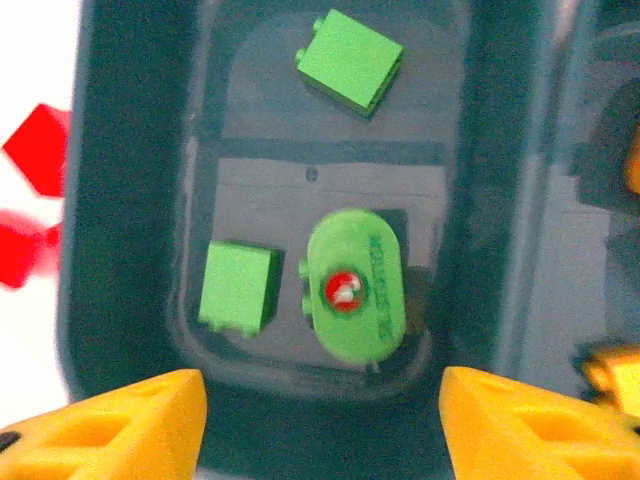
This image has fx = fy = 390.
<question>If a crop box centered on the green lego at column 350, row 62 were slid until it was centered on the green cube at column 241, row 274, would it slide left or right?</question>
<answer>left</answer>
<question>Which side of the green lego at column 350, row 62, right or left as the camera sees it, would you poke so that it slides closer to the green cube at column 241, row 274?</question>
<answer>right</answer>
